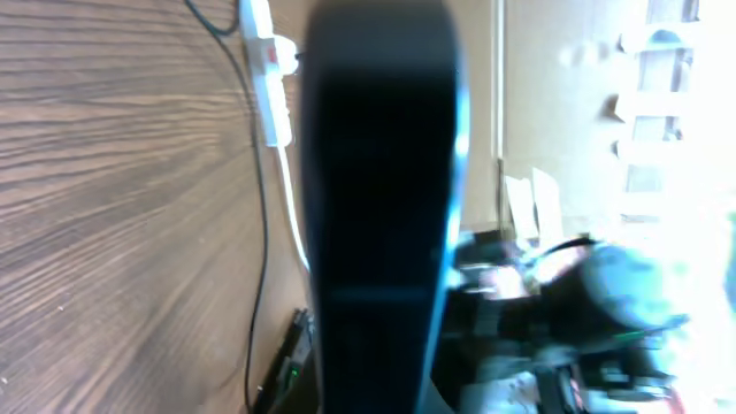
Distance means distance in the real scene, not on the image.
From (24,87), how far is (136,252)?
0.420 ft

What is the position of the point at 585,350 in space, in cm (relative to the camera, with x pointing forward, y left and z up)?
(26.7, -15.6, -10.3)

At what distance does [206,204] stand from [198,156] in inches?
1.93

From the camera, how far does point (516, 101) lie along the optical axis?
0.90 metres

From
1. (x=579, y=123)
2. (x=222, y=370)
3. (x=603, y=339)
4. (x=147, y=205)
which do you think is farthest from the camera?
(x=579, y=123)

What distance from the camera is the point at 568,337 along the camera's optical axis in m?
0.26

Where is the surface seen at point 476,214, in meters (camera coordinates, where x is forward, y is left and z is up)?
(1.006, -0.289, -0.018)

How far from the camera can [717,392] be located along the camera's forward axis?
3.717ft

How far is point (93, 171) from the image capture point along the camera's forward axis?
252mm

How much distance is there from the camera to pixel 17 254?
0.20 m

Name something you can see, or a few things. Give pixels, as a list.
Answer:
- phone (380, 197)

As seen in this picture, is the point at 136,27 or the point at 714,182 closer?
the point at 136,27

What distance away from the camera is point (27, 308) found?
7.95 inches

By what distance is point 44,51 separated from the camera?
224 mm

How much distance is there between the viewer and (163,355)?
306 millimetres

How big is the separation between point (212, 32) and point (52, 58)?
0.23 meters

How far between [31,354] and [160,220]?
0.435 ft

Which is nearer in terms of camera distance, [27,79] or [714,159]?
[27,79]
